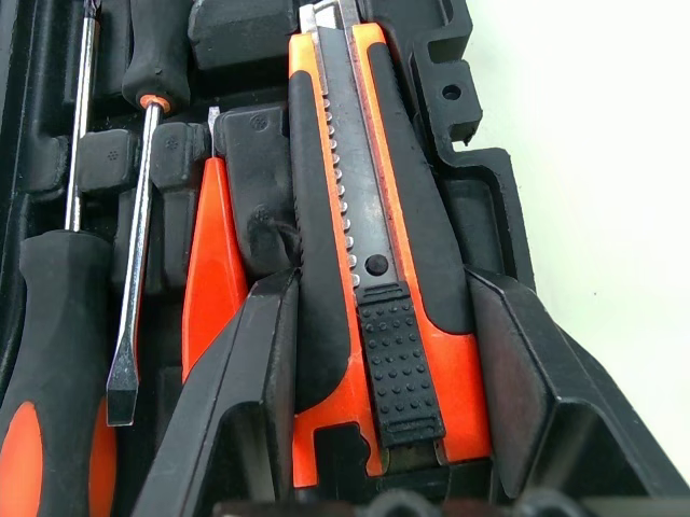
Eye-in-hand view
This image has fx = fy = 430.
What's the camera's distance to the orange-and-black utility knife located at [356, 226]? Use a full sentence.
The z-distance from the camera to the orange-and-black utility knife located at [356, 226] is 107 millimeters.
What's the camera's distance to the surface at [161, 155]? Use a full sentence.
The z-distance from the camera to the surface at [161, 155] is 121 millimeters.
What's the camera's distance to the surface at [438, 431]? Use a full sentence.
The z-distance from the camera to the surface at [438, 431] is 83 millimeters.
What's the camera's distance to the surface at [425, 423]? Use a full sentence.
The z-distance from the camera to the surface at [425, 423] is 83 millimeters.
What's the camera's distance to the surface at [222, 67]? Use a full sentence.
The z-distance from the camera to the surface at [222, 67] is 137 millimeters.
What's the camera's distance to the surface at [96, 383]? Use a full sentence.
The z-distance from the camera to the surface at [96, 383] is 105 millimeters.
